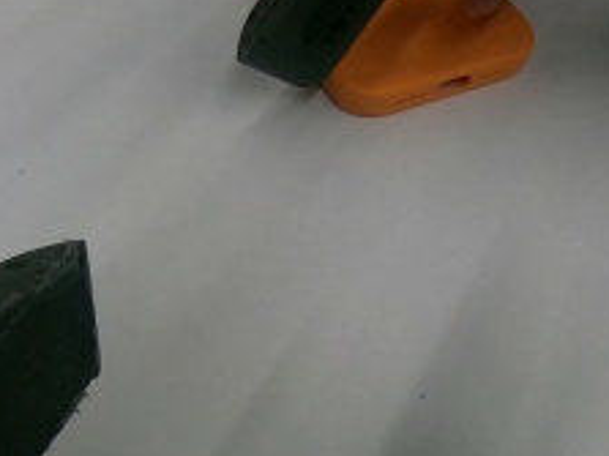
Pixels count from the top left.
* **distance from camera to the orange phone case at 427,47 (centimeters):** 19.0
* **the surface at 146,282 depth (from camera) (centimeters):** 15.5
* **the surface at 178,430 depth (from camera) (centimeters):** 13.5
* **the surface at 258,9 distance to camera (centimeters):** 16.8
